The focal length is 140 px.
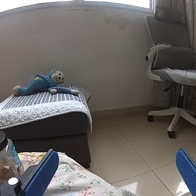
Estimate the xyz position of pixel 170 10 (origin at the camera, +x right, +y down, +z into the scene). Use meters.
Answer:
(0.668, -0.892, 1.113)

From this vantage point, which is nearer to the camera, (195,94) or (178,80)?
(178,80)

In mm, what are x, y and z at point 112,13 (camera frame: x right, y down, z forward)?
(102, -759, 1134)

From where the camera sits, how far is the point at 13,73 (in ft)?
3.521

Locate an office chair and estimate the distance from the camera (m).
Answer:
(176, 75), 0.847 m

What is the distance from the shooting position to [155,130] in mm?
1089

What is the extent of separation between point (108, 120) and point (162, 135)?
0.511 metres

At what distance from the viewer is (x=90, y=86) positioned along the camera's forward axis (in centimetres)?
127.1

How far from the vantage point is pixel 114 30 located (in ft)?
3.873

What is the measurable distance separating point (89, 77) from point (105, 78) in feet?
0.472

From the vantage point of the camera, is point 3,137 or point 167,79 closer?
point 3,137

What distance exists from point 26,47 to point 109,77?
2.570ft

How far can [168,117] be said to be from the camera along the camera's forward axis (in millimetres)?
1289

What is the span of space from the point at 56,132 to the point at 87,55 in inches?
30.42

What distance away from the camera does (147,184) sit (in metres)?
0.598

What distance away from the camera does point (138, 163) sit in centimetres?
75.4

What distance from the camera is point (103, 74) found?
1.268 meters

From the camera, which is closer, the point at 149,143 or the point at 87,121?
the point at 87,121
